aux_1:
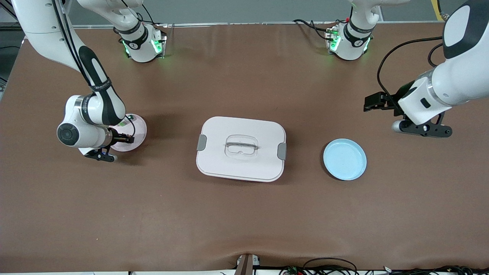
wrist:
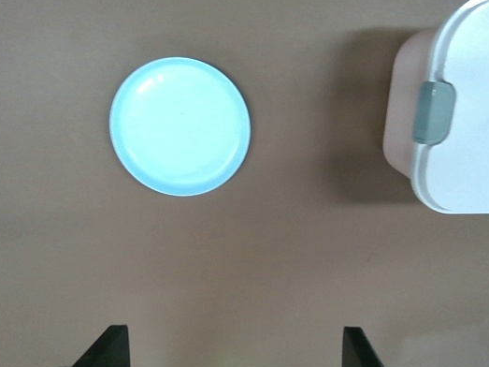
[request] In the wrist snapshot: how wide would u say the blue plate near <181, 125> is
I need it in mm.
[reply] 187 mm
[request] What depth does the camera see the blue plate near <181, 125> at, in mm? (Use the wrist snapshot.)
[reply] 500 mm
